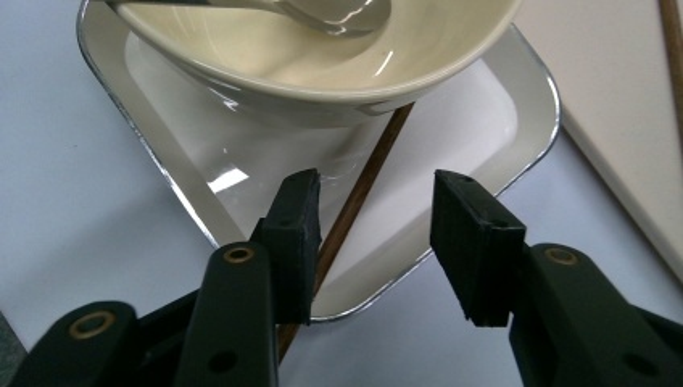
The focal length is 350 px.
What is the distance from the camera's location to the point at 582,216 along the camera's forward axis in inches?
6.26

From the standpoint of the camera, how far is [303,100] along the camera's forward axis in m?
0.076

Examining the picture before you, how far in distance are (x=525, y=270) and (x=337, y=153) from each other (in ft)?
0.286

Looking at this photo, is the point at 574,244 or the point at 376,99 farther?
the point at 574,244

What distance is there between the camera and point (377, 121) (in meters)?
0.146

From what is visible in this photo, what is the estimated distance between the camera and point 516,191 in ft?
0.513

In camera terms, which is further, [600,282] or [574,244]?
[574,244]

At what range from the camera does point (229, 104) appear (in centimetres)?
13.8

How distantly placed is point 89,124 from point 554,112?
188 mm

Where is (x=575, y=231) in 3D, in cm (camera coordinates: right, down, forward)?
(10.6, 1.7, 15.7)

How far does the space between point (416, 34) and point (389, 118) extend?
0.034 metres

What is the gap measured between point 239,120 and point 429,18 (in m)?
0.084

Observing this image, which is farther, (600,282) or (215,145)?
(215,145)

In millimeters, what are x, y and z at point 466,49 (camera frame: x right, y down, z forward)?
(31, -36, 87)

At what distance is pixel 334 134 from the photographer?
0.143 m

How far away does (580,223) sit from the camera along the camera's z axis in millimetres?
158

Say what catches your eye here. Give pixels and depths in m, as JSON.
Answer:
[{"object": "chopstick", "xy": [360, 189], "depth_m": 0.138}]

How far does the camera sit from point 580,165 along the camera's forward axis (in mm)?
163
